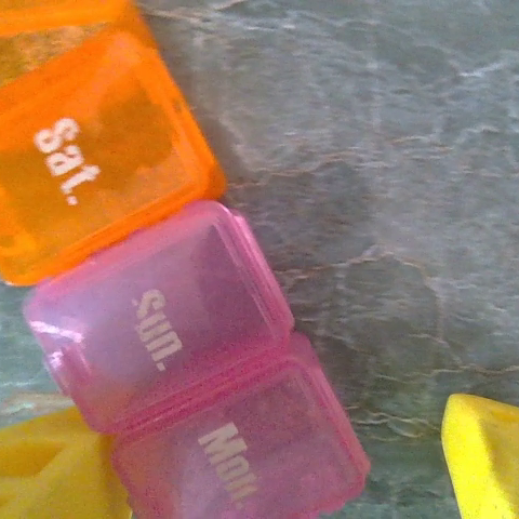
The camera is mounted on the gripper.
Based on this wrist cam shot, is the strip at pixel column 158, row 324 left of where the TCP is now?
(A) No (B) Yes
B
Up-down offset from the TCP line to the strip at pixel column 158, row 324, per the wrist camera?
(A) 31 mm up (B) 31 mm down
A
what depth is the strip at pixel column 158, row 324 at
(A) 213 mm (B) 122 mm (C) 70 mm
C
